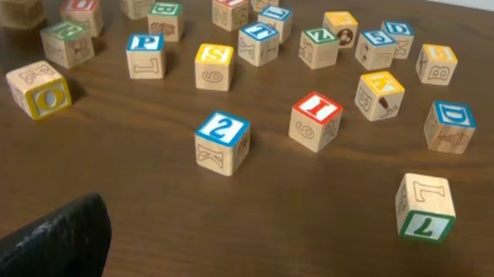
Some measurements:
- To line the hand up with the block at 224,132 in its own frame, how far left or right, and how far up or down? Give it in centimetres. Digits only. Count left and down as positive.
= (6, 8)
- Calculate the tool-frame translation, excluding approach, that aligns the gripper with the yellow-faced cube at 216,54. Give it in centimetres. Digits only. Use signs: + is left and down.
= (8, 5)
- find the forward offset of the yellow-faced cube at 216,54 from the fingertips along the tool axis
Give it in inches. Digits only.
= 10
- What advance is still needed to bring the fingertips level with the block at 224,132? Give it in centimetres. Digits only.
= 17
